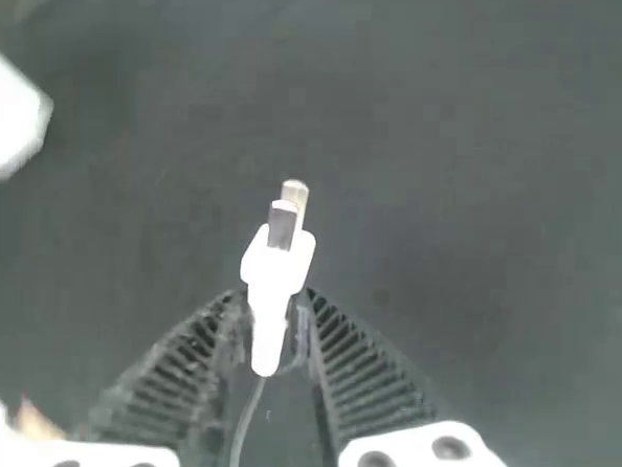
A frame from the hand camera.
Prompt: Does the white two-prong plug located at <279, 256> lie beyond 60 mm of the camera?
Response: yep

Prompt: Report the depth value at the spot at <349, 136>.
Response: approx. 25.0 cm

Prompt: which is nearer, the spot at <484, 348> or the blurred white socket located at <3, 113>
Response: the blurred white socket located at <3, 113>

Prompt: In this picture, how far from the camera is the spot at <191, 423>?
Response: approx. 8.2 cm

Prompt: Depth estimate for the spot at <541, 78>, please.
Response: approx. 26.0 cm

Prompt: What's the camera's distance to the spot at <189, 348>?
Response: approx. 10.0 cm

